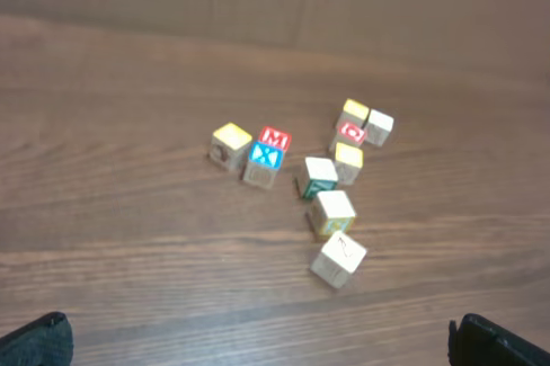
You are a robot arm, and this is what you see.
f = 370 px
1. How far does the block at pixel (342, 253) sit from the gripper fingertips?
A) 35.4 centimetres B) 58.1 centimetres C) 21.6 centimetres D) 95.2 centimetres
C
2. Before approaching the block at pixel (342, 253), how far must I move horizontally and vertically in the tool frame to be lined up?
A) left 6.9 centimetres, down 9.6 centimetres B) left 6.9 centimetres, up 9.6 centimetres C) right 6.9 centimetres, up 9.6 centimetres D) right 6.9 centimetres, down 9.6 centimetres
D
